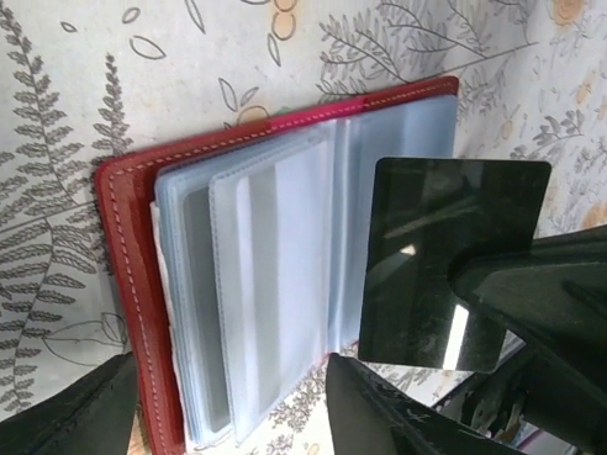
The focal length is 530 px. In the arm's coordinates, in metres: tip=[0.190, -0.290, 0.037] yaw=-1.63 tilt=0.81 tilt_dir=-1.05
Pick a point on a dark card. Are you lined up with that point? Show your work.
Dark card: at (437, 253)
Spot straight below the gripper: (198, 345)
Gap right in the image ~ 0.088 m
Gap up in the image ~ 0.014 m
Image right, in the arm's axes = (cos(yaw), sin(yaw)) = (cos(-1.63), sin(-1.63)) = (-0.059, -0.998)
Image up, in the arm's axes = (-sin(yaw), cos(yaw)) = (0.998, -0.059)
Move = gap right * image right + gap up * image up = 0.088 * (-0.059, -0.998) + 0.014 * (0.998, -0.059) = (0.009, -0.089) m
New position = tip + move = (0.190, -0.290) + (0.009, -0.089) = (0.199, -0.379) m
Length of the move = sqrt(0.009**2 + (-0.089)**2) = 0.089 m
Lined up (within 0.02 m)? 0.089 >= 0.02, so no
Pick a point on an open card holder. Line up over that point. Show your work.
Open card holder: at (131, 282)
Spot straight below the gripper: (198, 345)
Gap right in the image ~ -0.016 m
Gap up in the image ~ 0.023 m
Image right, in the arm's axes = (cos(yaw), sin(yaw)) = (cos(-1.63), sin(-1.63)) = (-0.059, -0.998)
Image up, in the arm's axes = (-sin(yaw), cos(yaw)) = (0.998, -0.059)
Move = gap right * image right + gap up * image up = -0.016 * (-0.059, -0.998) + 0.023 * (0.998, -0.059) = (0.024, 0.015) m
New position = tip + move = (0.190, -0.290) + (0.024, 0.015) = (0.214, -0.275) m
Length of the move = sqrt(0.024**2 + 0.015**2) = 0.028 m
Already lined up (within 0.02 m)? 0.028 >= 0.02, so no
